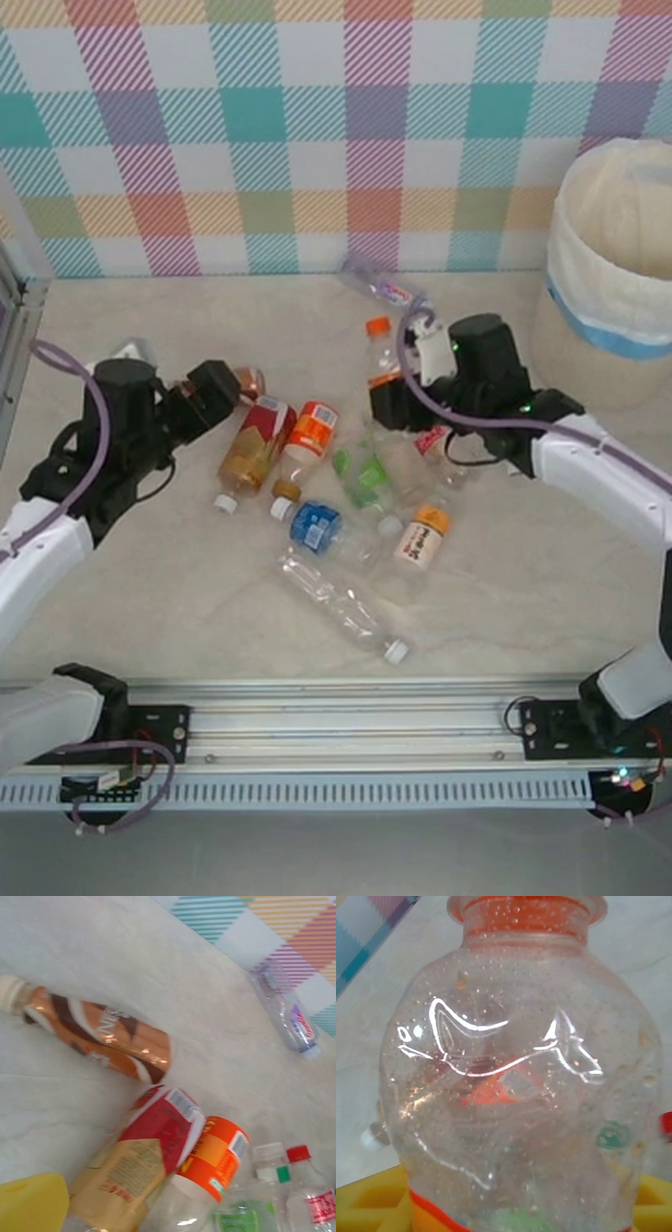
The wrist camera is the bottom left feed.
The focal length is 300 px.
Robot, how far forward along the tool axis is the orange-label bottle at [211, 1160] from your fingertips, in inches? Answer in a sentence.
Depth-wise, along the approach, the orange-label bottle at [211, 1160] lies in front of the fingers by 6.1 in.
